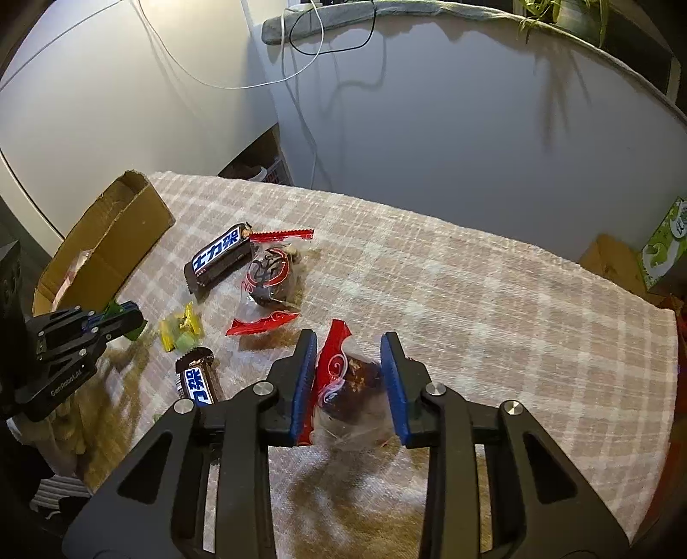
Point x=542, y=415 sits 11.7 centimetres from the camera.
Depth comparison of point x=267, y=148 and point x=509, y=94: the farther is point x=267, y=148.
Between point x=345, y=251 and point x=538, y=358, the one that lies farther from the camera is point x=345, y=251.
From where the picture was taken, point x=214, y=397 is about 14.2 centimetres away.
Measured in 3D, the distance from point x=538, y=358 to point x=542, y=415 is 4.1 centimetres.
